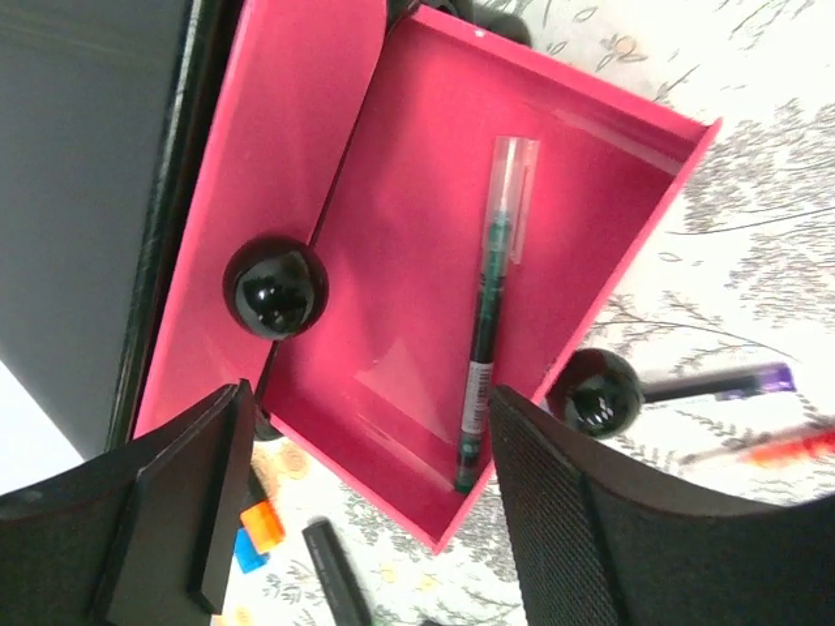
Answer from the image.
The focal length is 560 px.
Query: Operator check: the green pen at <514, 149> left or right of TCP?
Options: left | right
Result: right
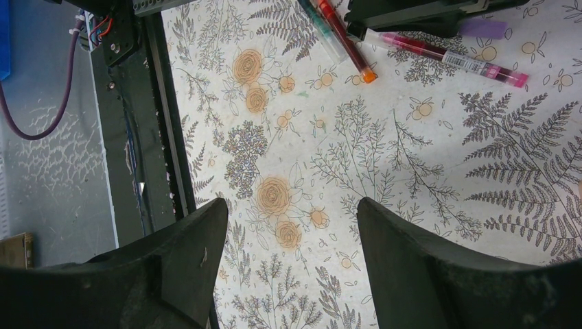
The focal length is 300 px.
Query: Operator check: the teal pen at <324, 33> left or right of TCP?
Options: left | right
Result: right
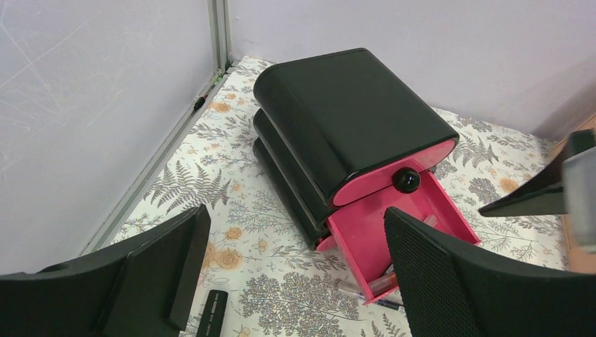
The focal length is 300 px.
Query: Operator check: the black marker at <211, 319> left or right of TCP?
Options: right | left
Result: left
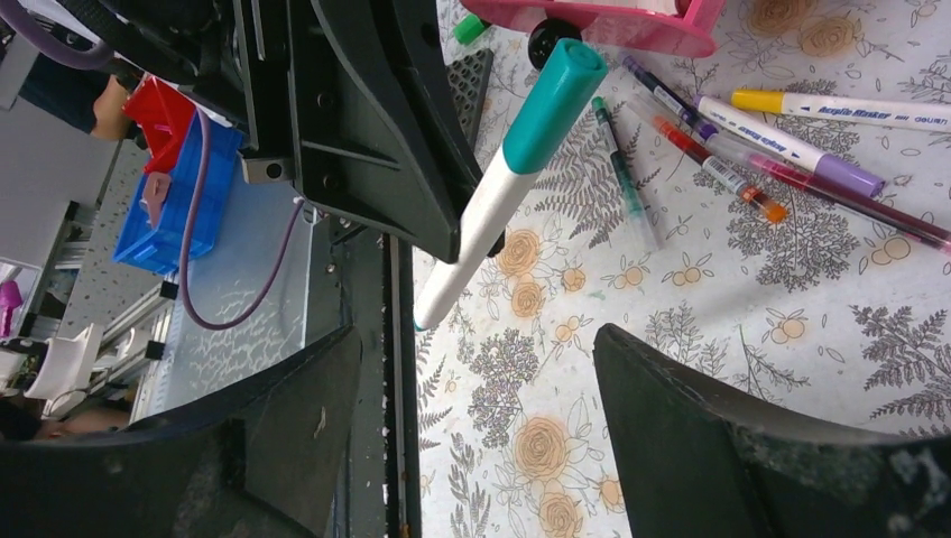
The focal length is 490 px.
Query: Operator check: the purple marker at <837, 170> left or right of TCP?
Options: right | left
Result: right
